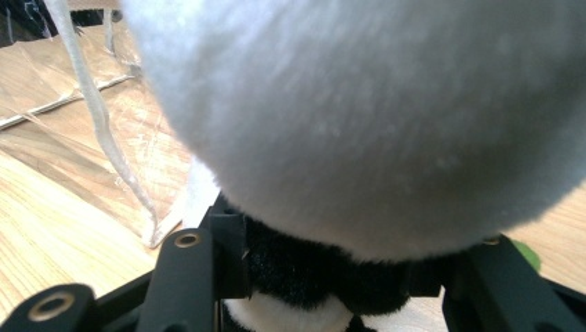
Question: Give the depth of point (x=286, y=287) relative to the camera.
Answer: 7.4 centimetres or so.

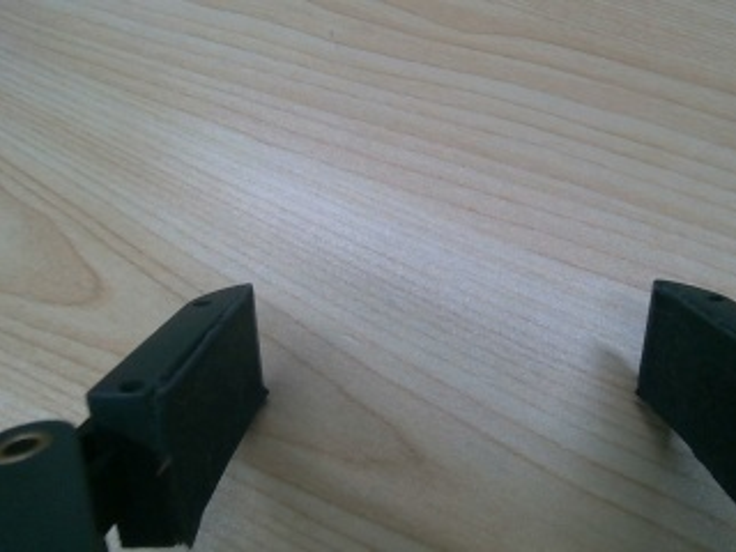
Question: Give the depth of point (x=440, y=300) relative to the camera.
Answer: 11.2 centimetres or so.

